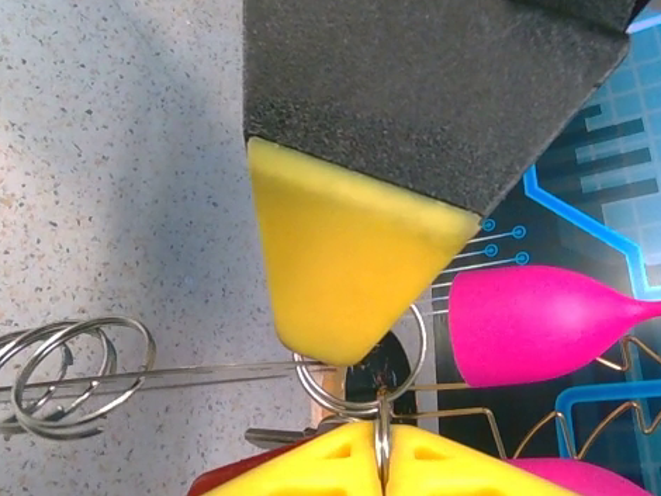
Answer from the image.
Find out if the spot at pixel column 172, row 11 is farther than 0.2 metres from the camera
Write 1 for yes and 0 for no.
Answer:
1
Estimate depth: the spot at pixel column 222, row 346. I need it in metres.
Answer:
Roughly 0.383 metres.
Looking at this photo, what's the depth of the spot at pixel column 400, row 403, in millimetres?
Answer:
Roughly 541 millimetres.
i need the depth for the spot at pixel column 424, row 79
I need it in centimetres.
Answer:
Roughly 7.5 centimetres.
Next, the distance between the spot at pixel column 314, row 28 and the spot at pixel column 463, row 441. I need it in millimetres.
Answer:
Roughly 648 millimetres.
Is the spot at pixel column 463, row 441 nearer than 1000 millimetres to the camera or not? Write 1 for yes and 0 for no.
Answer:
1
